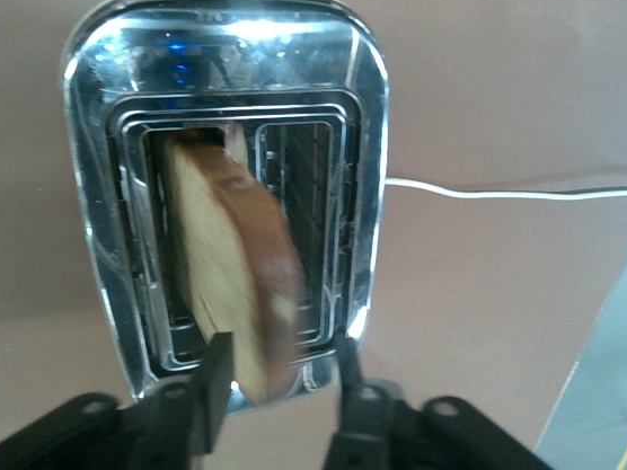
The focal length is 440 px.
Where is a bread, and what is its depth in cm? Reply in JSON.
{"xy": [238, 267], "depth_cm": 16.8}
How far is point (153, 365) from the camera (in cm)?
24.9
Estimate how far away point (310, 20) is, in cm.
19.1
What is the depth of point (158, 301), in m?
0.233
